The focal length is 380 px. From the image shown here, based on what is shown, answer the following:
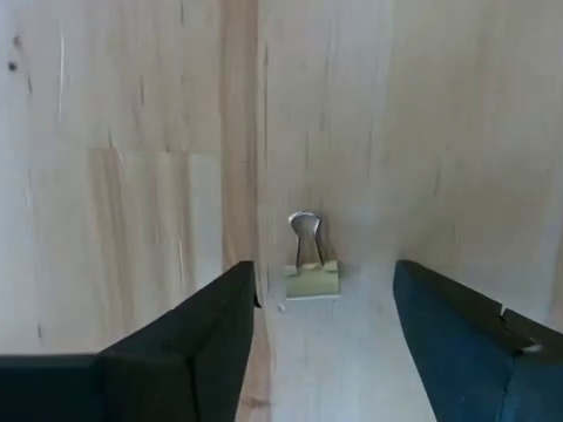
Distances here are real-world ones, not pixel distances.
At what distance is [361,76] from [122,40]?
6.6cm

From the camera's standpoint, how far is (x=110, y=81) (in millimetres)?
110

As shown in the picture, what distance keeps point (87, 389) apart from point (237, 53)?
0.294 feet

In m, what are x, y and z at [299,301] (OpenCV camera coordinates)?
(0.006, 0.029, 0.120)

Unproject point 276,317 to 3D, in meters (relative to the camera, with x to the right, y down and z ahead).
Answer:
(-0.002, 0.034, 0.122)

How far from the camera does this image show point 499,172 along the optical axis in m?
0.10

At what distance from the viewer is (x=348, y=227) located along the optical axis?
4.37 inches

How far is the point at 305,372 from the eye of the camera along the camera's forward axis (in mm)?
126

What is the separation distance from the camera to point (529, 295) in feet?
0.36

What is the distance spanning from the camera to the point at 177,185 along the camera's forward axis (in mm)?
115

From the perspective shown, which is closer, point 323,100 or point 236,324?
point 236,324

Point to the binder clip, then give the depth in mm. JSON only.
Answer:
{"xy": [311, 269], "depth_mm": 114}

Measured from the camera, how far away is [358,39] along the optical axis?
0.320ft

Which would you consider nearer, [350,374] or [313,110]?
[313,110]

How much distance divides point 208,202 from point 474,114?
0.257ft

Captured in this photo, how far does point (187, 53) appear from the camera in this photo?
0.343 feet

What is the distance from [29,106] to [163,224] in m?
0.05
